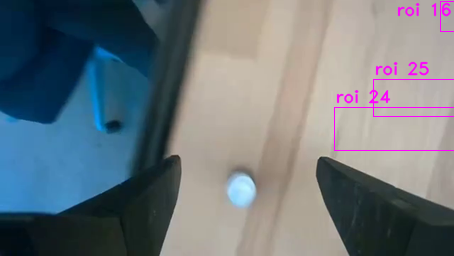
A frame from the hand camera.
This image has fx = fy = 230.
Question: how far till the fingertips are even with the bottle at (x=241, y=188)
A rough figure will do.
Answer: 39 millimeters

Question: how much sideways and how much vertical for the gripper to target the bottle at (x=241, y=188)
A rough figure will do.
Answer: left by 0 millimeters, down by 40 millimeters

